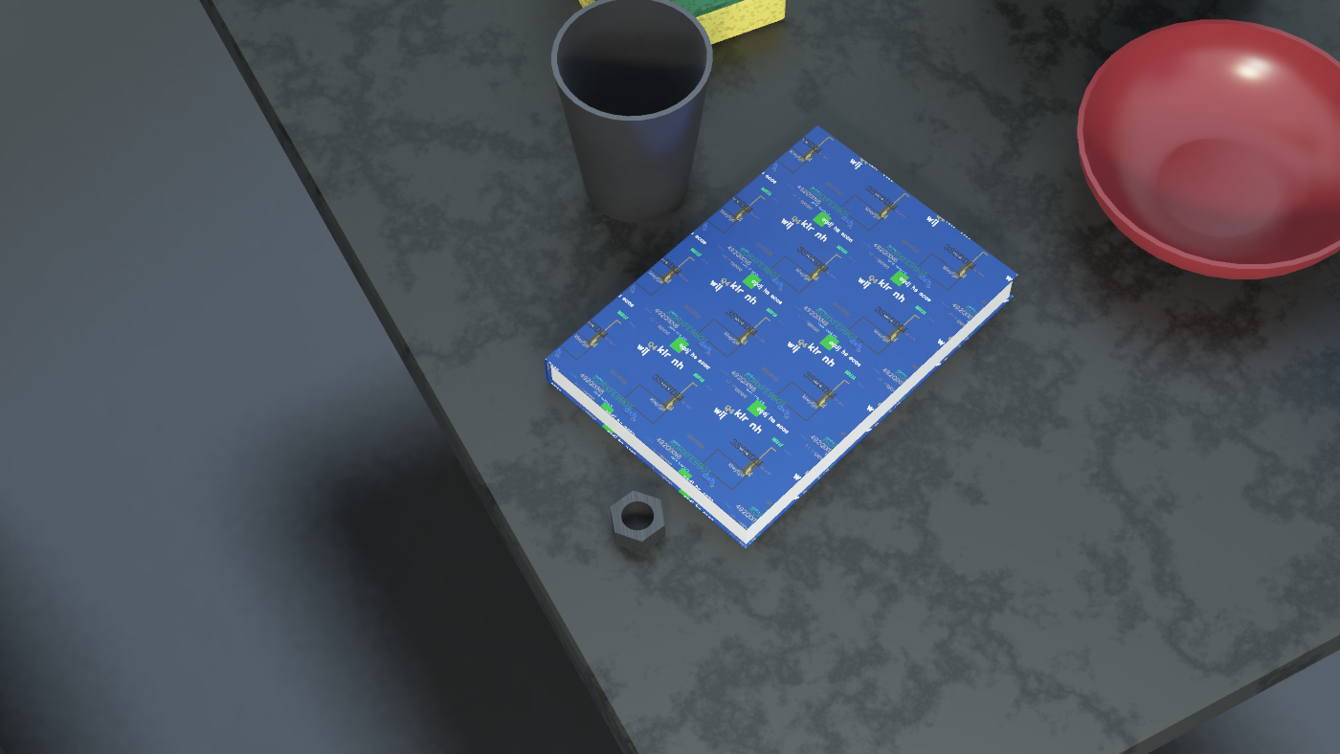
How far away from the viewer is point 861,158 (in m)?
1.264

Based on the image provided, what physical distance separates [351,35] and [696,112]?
0.830 feet

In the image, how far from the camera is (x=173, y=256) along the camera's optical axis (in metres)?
2.193

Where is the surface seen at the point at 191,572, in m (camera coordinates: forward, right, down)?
(2.019, -0.420, 0.172)

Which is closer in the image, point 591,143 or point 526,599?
point 591,143

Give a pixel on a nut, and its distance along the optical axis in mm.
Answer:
[634, 507], 1170 mm

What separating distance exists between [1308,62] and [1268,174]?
0.216ft

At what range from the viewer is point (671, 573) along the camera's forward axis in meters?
1.159

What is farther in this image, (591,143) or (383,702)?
(383,702)

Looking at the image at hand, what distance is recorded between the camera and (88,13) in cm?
235.0

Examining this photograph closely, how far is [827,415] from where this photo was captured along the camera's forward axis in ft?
3.871

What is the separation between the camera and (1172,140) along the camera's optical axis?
4.234 ft

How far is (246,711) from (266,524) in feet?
0.585

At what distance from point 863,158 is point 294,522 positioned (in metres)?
0.909

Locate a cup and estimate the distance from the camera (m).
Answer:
(634,79), 1.260 m

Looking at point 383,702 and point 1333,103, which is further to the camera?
point 383,702

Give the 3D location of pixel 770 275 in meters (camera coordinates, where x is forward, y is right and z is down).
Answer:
(1.225, 0.054, -0.054)

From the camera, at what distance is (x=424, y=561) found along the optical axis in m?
2.023

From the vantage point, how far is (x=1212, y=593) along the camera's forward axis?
1.150 meters
